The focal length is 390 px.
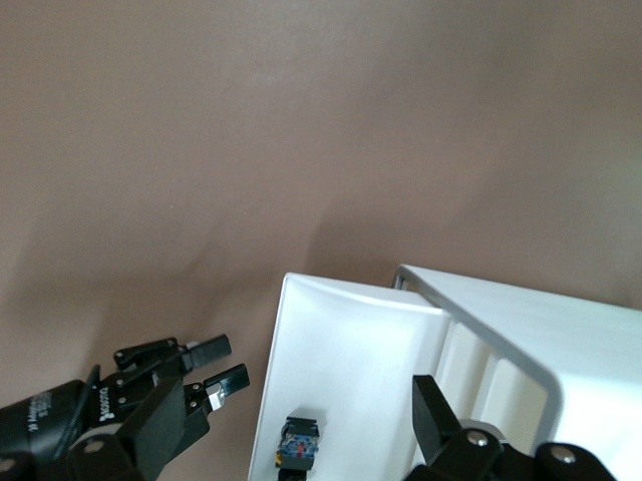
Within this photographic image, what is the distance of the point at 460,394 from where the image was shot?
12.63 inches

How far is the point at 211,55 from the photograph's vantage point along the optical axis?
407 millimetres

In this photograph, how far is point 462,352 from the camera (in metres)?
0.318

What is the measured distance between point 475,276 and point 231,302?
0.304 metres

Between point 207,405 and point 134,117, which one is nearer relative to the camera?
point 207,405

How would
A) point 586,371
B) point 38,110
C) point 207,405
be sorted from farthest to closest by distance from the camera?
point 38,110 > point 207,405 > point 586,371

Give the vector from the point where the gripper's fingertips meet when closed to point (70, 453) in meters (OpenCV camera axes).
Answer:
(-0.056, -0.004, -0.063)

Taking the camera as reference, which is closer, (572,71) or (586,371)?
(586,371)

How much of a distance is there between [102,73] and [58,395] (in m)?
0.310

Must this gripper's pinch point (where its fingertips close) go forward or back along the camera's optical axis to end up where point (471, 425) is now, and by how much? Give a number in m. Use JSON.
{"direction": "back", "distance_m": 0.023}

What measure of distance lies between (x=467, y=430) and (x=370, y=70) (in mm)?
402

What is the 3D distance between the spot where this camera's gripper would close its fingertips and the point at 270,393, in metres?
0.258

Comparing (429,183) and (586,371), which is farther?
(429,183)

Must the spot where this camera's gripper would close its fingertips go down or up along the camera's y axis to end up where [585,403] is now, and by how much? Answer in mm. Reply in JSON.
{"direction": "down", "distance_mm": 23}

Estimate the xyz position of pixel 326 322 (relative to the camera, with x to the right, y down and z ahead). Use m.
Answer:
(0.003, 0.081, 0.394)

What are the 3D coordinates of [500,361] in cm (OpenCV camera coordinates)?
(11.9, 8.0, 26.0)

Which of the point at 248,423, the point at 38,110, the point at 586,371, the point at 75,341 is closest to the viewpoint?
the point at 586,371

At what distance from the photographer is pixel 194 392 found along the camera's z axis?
348mm

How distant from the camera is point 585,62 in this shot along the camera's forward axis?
17.92 inches

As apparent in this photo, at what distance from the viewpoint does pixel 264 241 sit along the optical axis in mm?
450

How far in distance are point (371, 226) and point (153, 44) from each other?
0.305 m

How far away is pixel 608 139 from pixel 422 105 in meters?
0.244

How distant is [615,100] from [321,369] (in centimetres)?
47.5

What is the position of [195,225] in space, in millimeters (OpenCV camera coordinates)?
(-144, -18, 437)

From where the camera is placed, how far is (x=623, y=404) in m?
0.200

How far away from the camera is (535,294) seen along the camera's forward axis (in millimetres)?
457

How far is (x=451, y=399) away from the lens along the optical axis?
0.332 m
